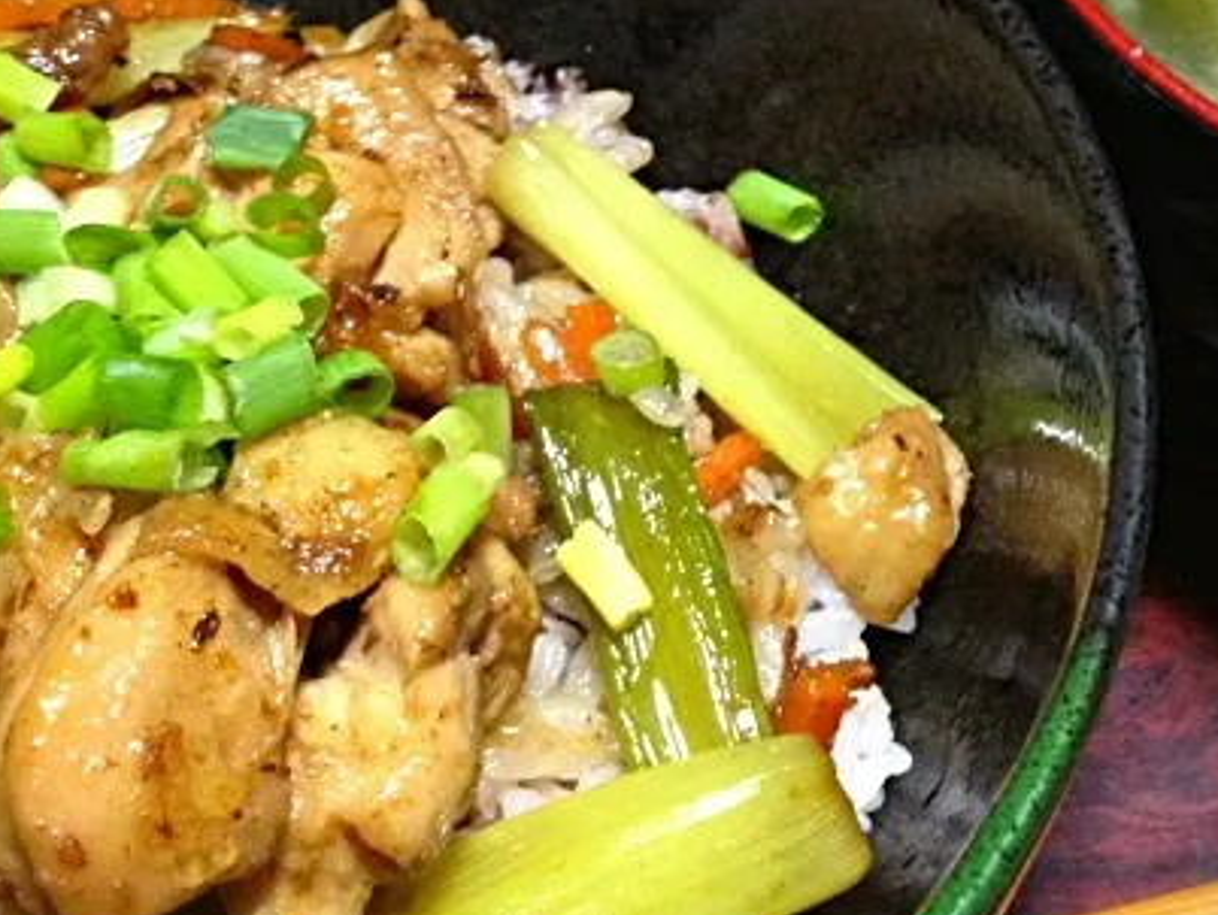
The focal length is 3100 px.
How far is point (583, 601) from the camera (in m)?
0.295
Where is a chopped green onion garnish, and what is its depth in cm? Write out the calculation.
Position in the image: (140, 462)
Edge pixels: (65, 462), (219, 465)
Span in the image = √((219 - 65)² + (465 - 462)²) = 154 px
True span ≈ 1.4 cm
Depth = focal length · true span / span in the image = 3100 · 1.4 / 154 = 28.2 cm
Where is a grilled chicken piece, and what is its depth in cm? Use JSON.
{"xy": [383, 761], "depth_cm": 26.2}
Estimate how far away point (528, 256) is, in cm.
32.2
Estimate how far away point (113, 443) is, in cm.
27.5
